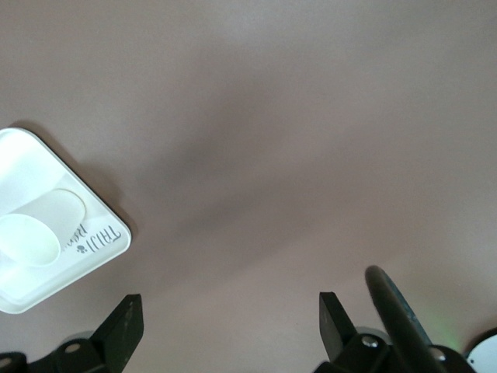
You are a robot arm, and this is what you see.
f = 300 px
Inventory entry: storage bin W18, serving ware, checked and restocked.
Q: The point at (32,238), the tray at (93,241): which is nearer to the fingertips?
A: the point at (32,238)
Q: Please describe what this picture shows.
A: A white tray holding a white cup rests on a plain greyish-beige surface at the left, with black gripper parts visible along the bottom edge.
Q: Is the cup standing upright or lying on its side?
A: Lying on its side.
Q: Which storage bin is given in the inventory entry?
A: The inventory entry gives storage bin W18.
